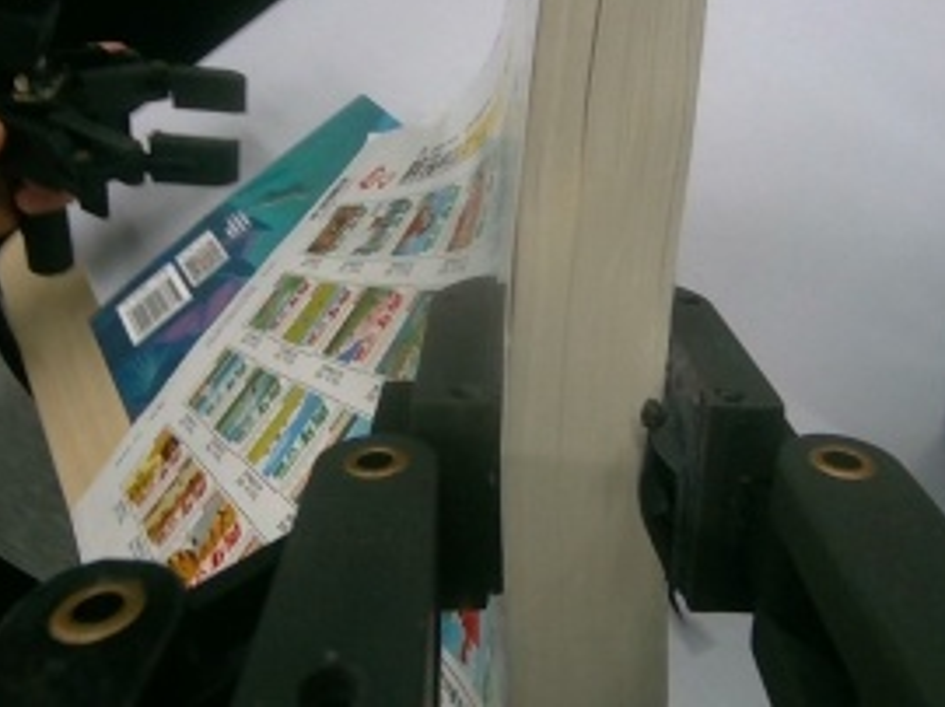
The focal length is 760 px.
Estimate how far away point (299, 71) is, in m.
0.49
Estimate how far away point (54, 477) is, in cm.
126.5
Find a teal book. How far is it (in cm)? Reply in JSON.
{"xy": [152, 323], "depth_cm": 33.3}
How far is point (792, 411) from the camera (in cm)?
25.7
